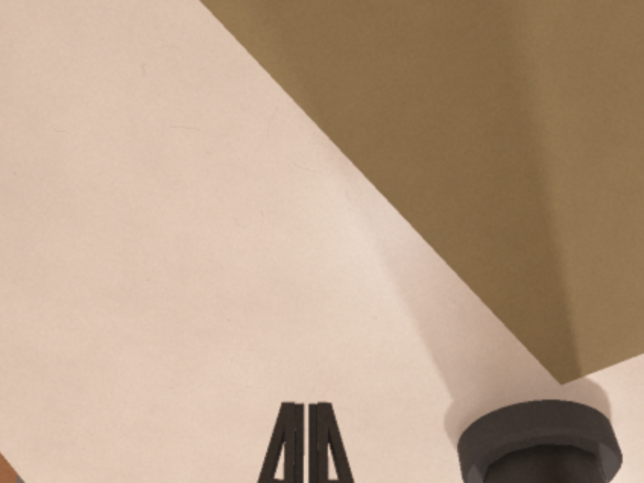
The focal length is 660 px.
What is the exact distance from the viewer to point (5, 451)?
1.339 ft

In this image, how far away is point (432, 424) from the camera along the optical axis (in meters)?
0.385

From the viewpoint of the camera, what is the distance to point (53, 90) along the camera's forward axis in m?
0.238

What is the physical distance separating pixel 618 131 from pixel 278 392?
0.707ft

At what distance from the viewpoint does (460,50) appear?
0.749 feet

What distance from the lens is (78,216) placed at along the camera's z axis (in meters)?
0.278

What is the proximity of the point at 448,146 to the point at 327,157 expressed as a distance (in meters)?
0.047

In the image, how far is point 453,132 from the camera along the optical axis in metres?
0.250

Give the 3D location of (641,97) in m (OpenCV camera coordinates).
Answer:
(0.114, -0.051, 0.241)

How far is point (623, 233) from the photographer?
284 millimetres

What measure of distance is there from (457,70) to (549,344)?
164 millimetres

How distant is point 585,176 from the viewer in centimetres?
26.4

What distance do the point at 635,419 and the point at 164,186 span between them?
295 mm

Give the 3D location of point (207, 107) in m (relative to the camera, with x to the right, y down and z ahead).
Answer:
(-0.042, -0.050, 0.243)

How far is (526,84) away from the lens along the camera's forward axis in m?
0.237

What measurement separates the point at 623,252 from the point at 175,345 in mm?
217

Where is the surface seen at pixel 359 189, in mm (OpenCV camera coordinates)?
(15, -21, 269)
